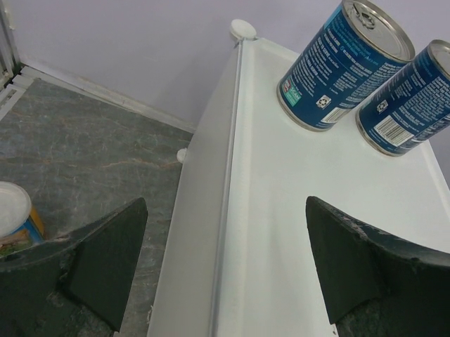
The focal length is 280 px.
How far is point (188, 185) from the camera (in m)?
0.428
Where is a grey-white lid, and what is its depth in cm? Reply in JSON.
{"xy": [370, 21], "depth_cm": 26.4}
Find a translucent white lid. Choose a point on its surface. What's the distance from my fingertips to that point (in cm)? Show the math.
Where the fingertips would meet: pixel (224, 203), depth ≈ 14.9 cm
Translucent white lid: pixel (15, 199), depth ≈ 30.9 cm
Ahead = object depth - fingertip depth = 30.9 - 14.9 = 16.0 cm
Right of the fingertips ≈ -24.2 cm
Down from the fingertips ≈ 1.7 cm
Distance = sqrt(ahead^2 + right^2 + down^2) = sqrt(16.0^2 + (-24.2)^2 + 1.7^2) = 29.1 cm
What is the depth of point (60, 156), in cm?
49.6
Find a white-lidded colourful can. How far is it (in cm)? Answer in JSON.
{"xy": [21, 224], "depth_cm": 30.5}
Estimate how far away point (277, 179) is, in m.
0.252
